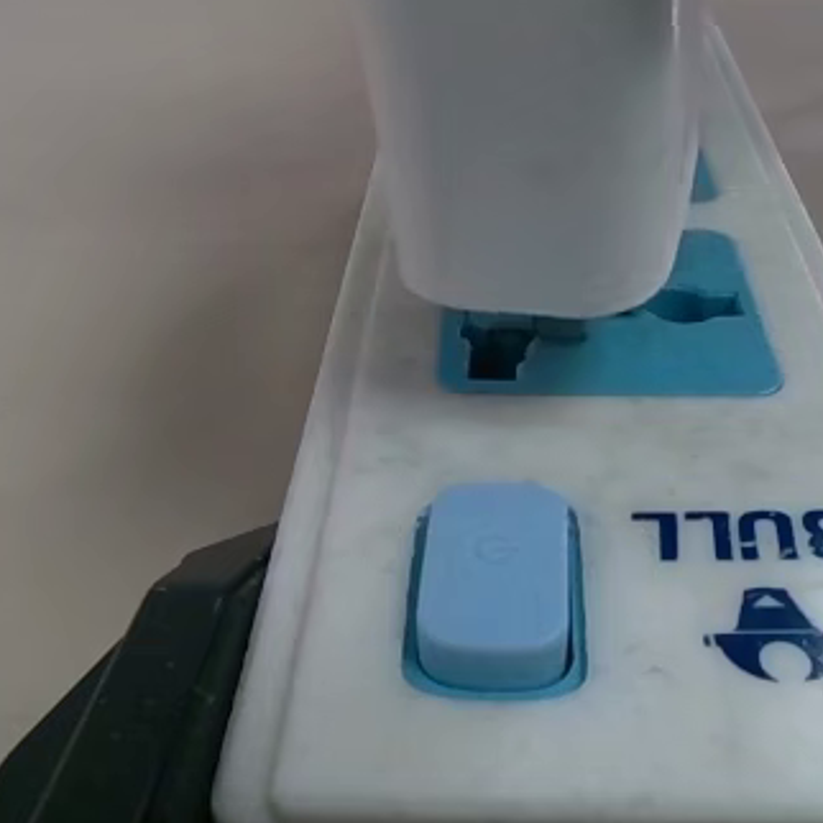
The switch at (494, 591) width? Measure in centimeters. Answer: 1.3 cm
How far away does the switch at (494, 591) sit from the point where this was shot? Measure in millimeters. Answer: 73 mm
